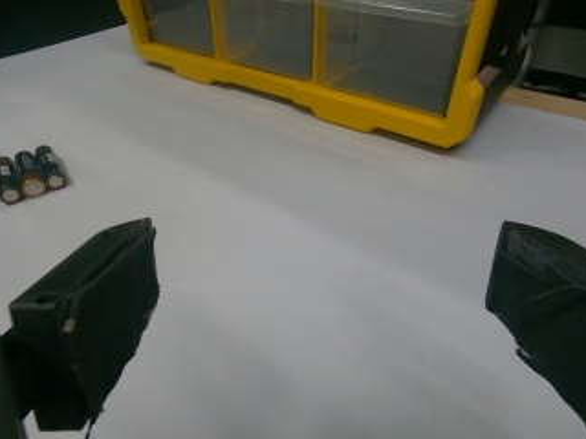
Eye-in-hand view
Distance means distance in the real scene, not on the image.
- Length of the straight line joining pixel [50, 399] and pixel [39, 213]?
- Approximately 23.9 cm
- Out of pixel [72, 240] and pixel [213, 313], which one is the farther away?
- Pixel [72, 240]
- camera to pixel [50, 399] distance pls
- Approximately 6.4 cm
